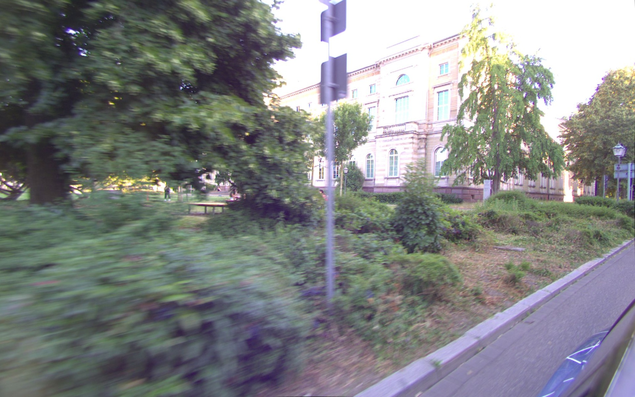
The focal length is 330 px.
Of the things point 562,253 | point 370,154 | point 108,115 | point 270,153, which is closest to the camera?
point 108,115

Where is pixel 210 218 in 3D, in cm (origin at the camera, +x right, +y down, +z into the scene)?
(-185, 41, 591)

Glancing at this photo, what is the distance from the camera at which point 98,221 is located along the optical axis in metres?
4.31

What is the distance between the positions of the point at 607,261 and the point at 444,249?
171 inches

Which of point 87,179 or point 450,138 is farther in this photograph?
point 450,138

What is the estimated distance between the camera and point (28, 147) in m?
4.76

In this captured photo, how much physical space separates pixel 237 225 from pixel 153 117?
7.27 ft

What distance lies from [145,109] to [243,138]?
2.98 meters

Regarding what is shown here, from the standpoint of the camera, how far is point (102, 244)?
3125 millimetres

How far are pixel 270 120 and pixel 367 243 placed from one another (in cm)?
302

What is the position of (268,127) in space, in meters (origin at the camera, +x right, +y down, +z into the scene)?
(-0.89, -1.28, 6.49)

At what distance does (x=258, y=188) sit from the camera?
6.10 metres

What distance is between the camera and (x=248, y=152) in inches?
231

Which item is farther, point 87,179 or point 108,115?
point 108,115

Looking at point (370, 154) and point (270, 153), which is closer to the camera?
point (270, 153)

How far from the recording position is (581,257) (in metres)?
7.49

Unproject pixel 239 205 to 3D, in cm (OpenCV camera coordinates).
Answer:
(-147, 21, 656)

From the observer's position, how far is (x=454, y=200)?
107ft

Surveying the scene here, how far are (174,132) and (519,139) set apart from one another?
30896mm

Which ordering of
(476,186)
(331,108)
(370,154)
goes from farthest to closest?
(370,154) → (476,186) → (331,108)

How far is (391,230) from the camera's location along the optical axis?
7.31 metres

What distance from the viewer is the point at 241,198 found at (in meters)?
6.85

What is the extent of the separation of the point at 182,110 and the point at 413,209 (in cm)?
469
